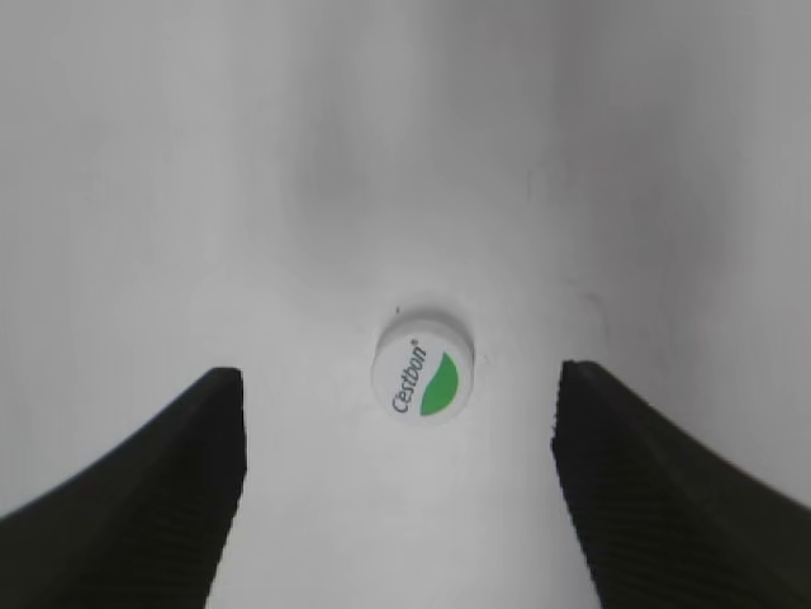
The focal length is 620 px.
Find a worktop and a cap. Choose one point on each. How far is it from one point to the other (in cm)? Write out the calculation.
Worktop: at (191, 152), depth: about 18.7 cm
Cap: at (425, 373), depth: about 18.6 cm
Offset across the image: about 9.6 cm
Depth offset = 18.7 - 18.6 = 0.1 cm
Straight-line distance = sqrt(offset across the image^2 + depth offset^2) = sqrt(9.6^2 + 0.1^2) = 9.6 cm
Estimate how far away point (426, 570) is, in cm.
21.1
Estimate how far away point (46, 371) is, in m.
0.207
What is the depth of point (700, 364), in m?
0.187
